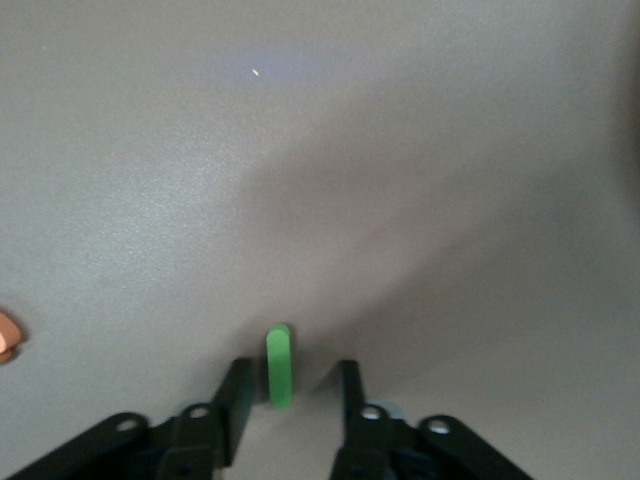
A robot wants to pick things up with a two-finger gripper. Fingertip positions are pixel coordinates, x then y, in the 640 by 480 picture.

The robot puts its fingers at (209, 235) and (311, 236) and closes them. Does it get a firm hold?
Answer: No

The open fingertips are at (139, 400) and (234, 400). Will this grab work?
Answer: No

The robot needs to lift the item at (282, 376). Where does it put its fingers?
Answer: [[242, 365], [320, 364]]

